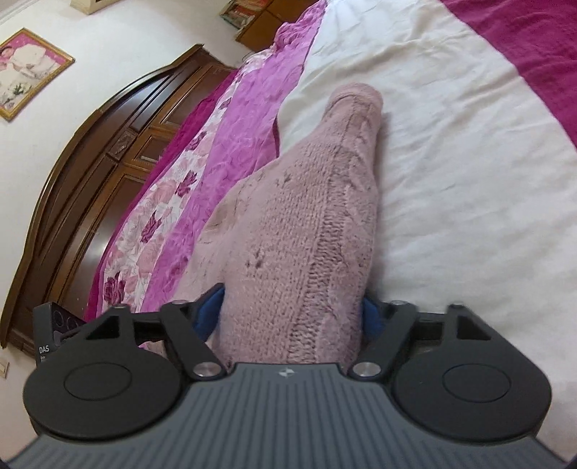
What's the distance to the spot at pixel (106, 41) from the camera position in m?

About 1.171 meters

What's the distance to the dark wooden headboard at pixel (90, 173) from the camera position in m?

About 0.987 meters

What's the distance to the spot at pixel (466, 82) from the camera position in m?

About 0.145 meters

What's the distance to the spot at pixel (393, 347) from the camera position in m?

About 0.064 meters

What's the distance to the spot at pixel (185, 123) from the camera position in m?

About 1.160 meters

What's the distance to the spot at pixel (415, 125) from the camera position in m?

About 0.171 meters

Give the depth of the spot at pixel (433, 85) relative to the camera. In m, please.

About 0.175 meters

